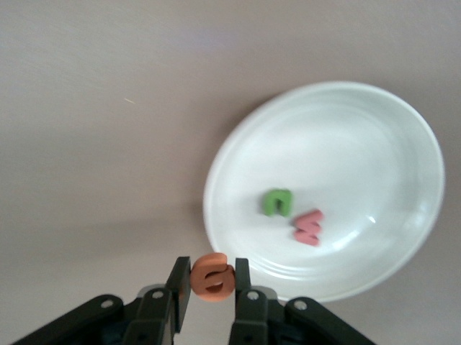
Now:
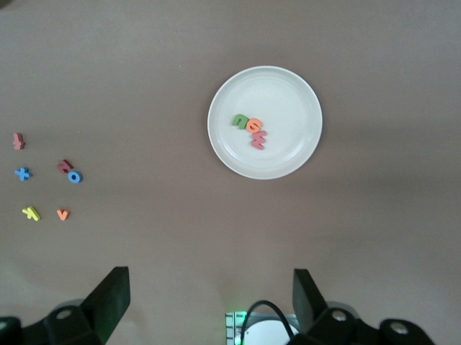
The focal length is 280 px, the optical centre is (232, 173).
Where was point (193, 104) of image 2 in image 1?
[171, 175]
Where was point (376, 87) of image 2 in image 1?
out of view
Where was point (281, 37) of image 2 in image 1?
[352, 22]
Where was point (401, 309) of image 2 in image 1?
out of view
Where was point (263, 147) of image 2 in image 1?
[318, 241]
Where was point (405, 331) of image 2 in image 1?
on the gripper
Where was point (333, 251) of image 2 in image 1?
out of view
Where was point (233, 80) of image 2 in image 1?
[258, 123]
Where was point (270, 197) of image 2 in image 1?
hidden
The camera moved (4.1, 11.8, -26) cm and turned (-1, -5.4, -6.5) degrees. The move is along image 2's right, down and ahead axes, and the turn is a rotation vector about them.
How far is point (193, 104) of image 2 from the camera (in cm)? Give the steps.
In image 1: (171, 175)
Lens distortion: small
Without the rotation = (171, 175) rotated by (1, 5.4, 6.5) degrees = (199, 165)
Disparity in y = 165 - 104 = 61 px
Pixels from centre = 165 - 173 = -8 px
Depth = (focal length * move down - pixels from centre * move ahead) / disparity = (280 * 11.8 - (-8) * (-26)) / 61 = (3304 - 208) / 61 = 3096 / 61 = 50.8 cm
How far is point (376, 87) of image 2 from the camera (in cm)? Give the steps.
In image 1: out of view, so can't triangulate
Depth: about 47.0 cm
